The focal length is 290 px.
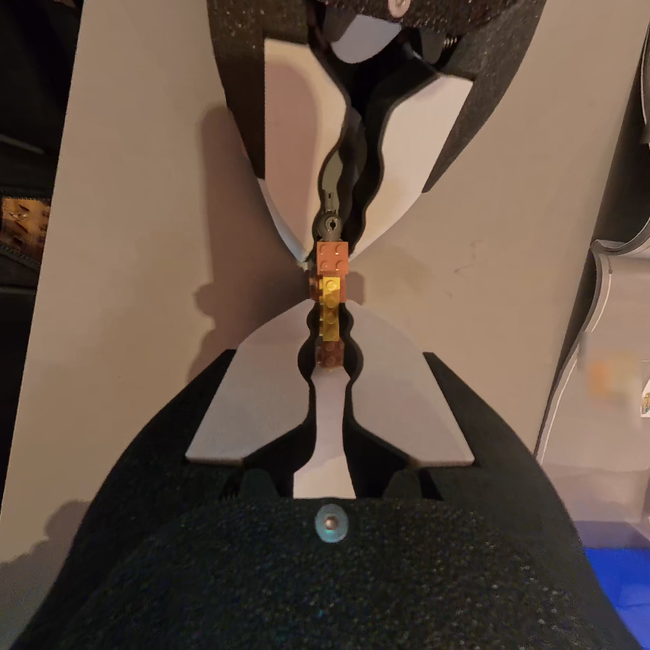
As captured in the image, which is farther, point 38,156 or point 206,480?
point 38,156

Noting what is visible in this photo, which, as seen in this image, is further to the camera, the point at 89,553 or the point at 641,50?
the point at 641,50

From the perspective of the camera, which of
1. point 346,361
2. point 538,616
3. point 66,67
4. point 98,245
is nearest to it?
point 538,616

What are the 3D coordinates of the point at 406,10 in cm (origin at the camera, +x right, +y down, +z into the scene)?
(2.2, -8.3, 7.5)

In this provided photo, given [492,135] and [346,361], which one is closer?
[346,361]

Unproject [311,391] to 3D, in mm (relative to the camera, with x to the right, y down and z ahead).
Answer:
(-3, 18, 80)

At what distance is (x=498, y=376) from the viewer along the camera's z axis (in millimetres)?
212

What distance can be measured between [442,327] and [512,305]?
2.12 inches

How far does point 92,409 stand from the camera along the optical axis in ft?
0.571

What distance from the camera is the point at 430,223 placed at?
6.99 inches

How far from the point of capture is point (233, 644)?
0.038m

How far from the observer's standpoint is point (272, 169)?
0.109 m

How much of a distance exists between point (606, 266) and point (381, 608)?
9.78 inches

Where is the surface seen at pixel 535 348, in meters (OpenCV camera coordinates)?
(0.157, 0.017, 0.211)

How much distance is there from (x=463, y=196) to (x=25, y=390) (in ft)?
0.920

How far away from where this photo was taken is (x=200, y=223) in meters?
0.159

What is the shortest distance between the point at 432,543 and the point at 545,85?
24.3 centimetres

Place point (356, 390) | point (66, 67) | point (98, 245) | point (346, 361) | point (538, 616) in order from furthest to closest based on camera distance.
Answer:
point (66, 67) → point (98, 245) → point (346, 361) → point (356, 390) → point (538, 616)

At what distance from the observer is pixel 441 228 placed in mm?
179

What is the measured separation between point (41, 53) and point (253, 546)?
0.931 ft

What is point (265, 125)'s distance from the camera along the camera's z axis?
9.6 centimetres

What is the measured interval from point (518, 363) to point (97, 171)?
0.288 m

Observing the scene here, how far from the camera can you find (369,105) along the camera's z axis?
0.108 m
